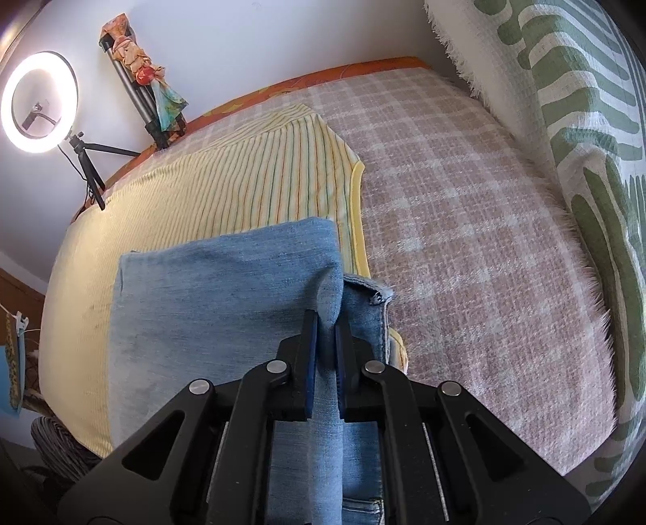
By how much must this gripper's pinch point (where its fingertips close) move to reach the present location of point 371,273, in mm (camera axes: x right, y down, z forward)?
(32, -26, 50)

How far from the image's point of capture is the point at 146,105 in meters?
0.302

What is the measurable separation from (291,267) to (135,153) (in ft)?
1.984

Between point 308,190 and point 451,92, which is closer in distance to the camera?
point 308,190

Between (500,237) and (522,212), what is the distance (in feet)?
0.132

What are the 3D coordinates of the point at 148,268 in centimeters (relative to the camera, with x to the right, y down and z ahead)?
(-14.5, 0.8, 17.1)

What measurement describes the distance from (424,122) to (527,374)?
26.3 centimetres

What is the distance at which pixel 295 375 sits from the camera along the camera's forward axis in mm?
74

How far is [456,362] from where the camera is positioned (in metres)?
0.136

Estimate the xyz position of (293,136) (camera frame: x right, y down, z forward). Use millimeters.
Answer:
(-37, -144, 270)

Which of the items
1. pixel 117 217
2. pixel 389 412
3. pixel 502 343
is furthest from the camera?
pixel 117 217

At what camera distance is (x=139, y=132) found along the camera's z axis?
40.4cm

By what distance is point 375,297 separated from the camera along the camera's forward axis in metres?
0.125

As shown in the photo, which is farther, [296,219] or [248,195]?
[248,195]

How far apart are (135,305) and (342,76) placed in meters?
0.427

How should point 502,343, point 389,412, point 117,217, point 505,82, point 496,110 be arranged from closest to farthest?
point 389,412
point 502,343
point 505,82
point 496,110
point 117,217

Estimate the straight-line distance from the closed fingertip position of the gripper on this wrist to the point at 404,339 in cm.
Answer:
6.0

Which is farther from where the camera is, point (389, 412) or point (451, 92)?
point (451, 92)

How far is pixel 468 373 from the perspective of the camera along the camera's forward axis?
13.1cm

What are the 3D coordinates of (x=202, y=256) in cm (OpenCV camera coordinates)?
(-7.8, -0.2, 14.7)

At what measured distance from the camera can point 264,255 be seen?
0.429 feet

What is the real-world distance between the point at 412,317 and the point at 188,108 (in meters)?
0.537

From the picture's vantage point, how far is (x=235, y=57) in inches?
12.73

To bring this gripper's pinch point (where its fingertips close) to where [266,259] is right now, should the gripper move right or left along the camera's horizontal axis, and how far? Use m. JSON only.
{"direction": "left", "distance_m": 0.032}

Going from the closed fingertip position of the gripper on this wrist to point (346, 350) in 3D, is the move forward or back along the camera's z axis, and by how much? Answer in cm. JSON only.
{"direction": "back", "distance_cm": 4.2}

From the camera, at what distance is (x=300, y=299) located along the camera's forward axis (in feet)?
0.403

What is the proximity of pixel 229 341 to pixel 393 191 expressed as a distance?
17.2cm
